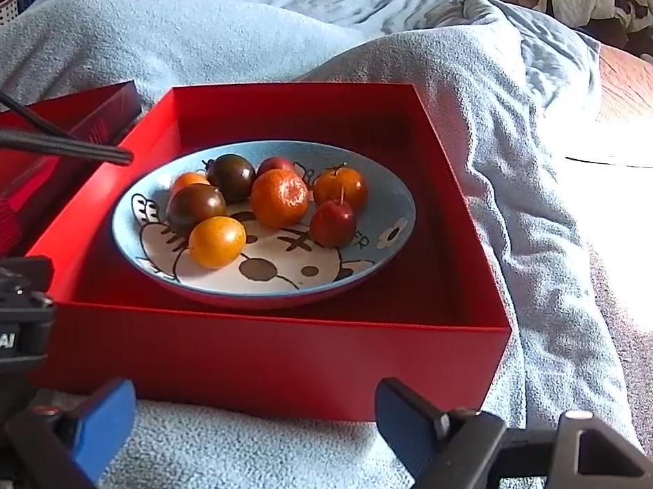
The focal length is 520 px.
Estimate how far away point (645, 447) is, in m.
0.354
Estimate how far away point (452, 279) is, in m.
0.288
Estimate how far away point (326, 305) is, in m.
0.291
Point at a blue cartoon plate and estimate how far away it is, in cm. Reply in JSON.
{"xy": [283, 268], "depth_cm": 33.3}
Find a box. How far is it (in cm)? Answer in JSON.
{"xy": [256, 371], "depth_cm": 22.7}
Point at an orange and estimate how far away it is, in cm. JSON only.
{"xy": [279, 193], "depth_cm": 35.7}
